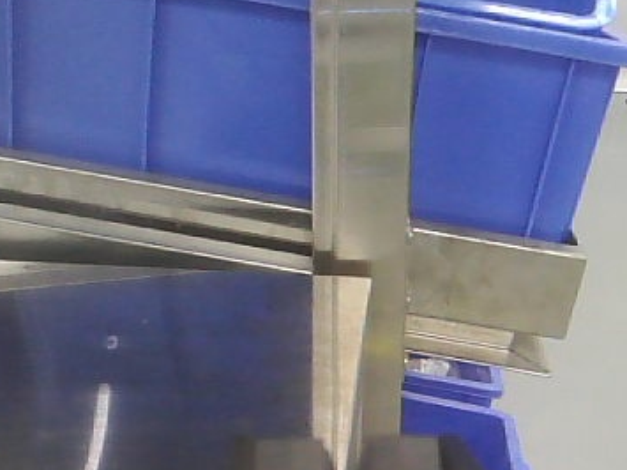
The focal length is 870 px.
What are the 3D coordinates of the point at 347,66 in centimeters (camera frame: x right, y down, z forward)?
(2.0, -10.2, 53.2)

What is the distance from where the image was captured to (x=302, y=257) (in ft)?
1.980

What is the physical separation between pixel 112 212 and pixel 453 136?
0.820ft

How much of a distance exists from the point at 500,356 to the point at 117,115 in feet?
1.092

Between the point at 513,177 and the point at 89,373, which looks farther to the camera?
the point at 513,177

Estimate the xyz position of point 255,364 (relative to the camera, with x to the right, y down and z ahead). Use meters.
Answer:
(-0.030, 0.068, 0.453)

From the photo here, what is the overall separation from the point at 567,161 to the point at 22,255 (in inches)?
15.12

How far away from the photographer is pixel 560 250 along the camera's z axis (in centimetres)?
60.3

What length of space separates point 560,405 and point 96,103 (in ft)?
4.327

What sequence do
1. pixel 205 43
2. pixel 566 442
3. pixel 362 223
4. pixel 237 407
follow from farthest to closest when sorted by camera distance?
pixel 566 442
pixel 205 43
pixel 362 223
pixel 237 407

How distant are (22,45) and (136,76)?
83mm

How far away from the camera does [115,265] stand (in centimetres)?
58.0

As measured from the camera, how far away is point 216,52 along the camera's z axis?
0.614 m

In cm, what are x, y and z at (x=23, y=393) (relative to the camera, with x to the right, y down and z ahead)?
(-14.1, 7.7, 43.0)

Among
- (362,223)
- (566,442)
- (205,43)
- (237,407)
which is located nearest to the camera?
(237,407)

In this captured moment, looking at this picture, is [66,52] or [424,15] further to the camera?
[66,52]

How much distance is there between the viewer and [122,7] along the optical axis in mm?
611

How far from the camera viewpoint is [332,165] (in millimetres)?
556

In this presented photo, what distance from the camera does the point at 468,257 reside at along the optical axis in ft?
1.998

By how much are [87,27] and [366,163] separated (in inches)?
8.85

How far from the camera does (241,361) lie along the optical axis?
455 millimetres

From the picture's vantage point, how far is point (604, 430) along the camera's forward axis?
5.320ft
